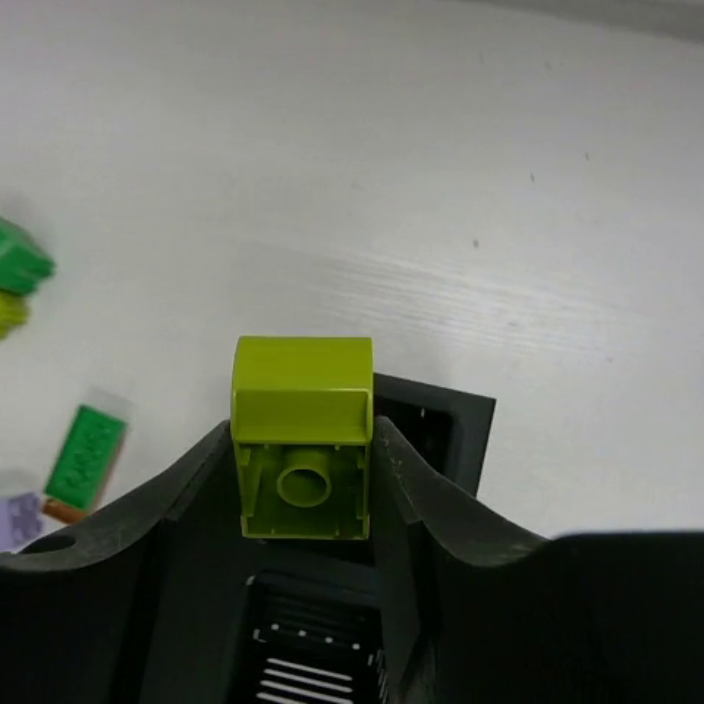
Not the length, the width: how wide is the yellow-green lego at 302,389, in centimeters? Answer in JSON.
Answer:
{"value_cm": 3.1}
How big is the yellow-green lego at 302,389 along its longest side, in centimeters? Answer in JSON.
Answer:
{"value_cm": 5.0}
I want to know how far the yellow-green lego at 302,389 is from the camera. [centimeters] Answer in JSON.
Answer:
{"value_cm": 12.9}
